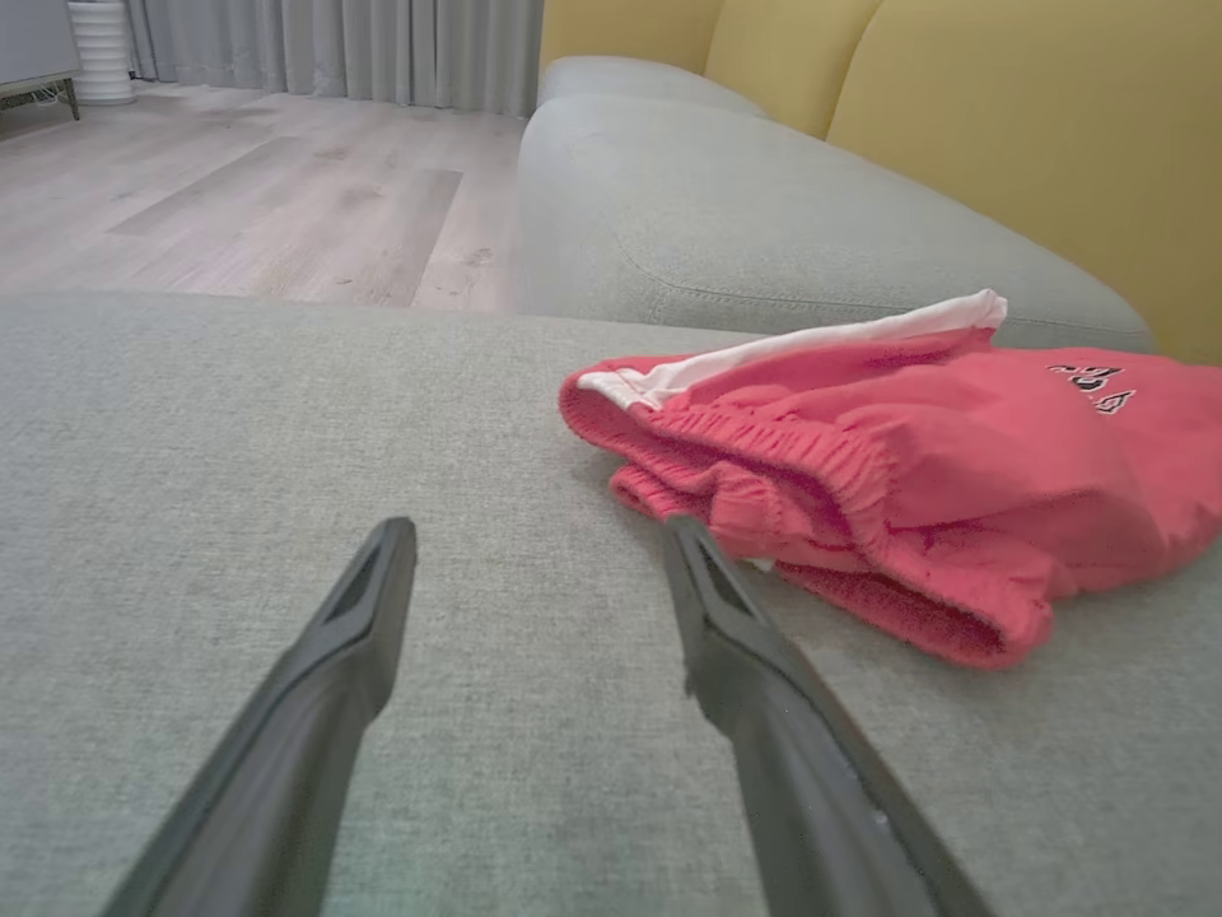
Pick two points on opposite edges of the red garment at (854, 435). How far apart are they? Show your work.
Physical size ≈ 18.1 cm
Opposite edges: (624, 358), (1198, 552)
Size in the image = √((1198 − 624)² + (552 − 358)²) = 606 px
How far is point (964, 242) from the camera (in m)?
0.600
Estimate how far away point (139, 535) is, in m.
0.168
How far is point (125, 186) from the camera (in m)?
1.593
